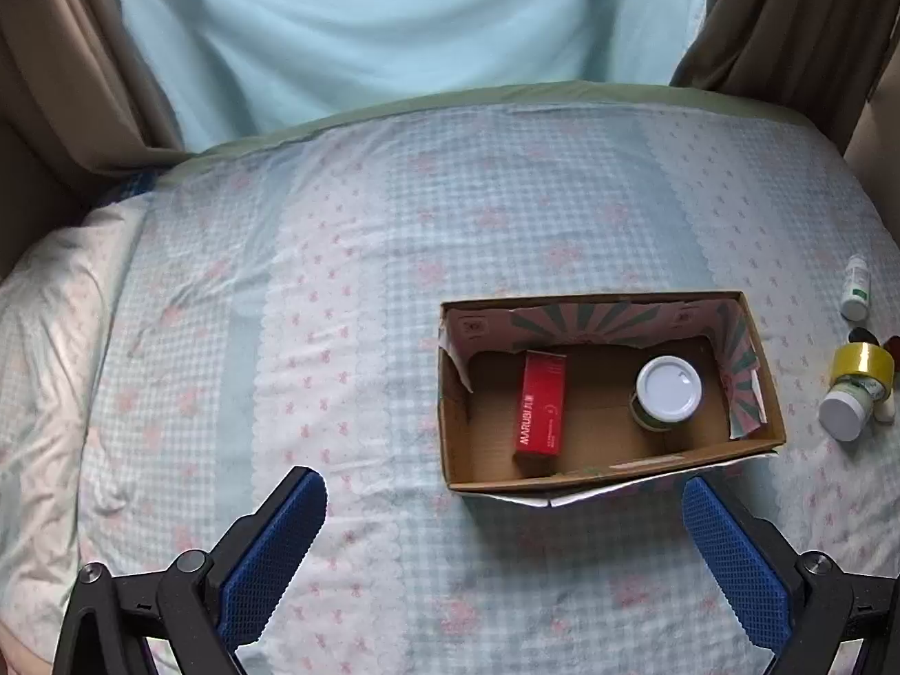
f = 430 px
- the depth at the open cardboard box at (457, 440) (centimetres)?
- About 38.2 cm
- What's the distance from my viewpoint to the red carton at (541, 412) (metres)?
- About 0.411 m
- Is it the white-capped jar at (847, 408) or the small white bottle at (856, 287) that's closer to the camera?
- The white-capped jar
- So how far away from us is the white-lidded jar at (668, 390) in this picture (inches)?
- About 16.0 in
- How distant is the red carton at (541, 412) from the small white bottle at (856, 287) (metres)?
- About 0.511 m
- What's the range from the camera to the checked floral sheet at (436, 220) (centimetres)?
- About 56.3 cm
